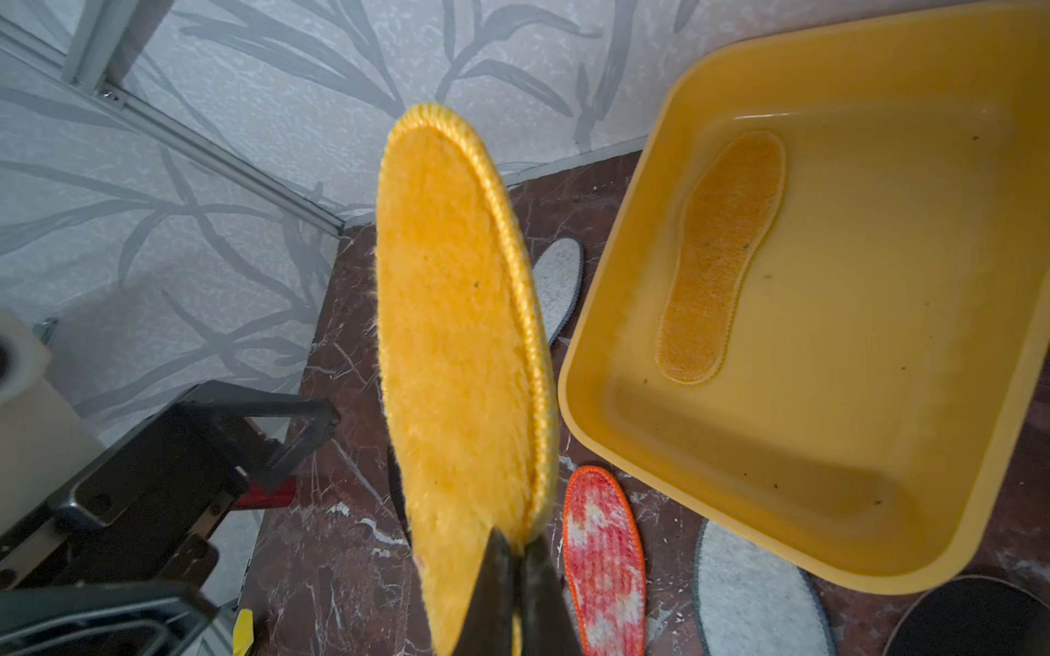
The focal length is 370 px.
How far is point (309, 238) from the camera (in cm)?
79.6
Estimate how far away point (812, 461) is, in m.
0.274
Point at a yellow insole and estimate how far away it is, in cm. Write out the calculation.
Position in the image: (730, 206)
Endpoints: (668, 378), (758, 130)
Span in the image = √((758 - 668)² + (378 - 130)²) = 264 px
True span ≈ 24.0 cm
Distance from the camera = focal length · true span / span in the image = 370 · 24.0 / 264 = 33.6 cm
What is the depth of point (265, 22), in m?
0.414
